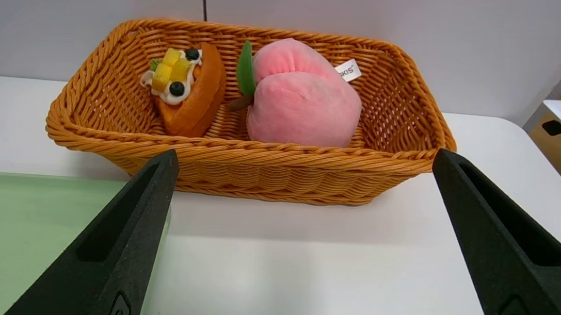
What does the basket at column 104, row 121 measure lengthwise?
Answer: 29.2 cm.
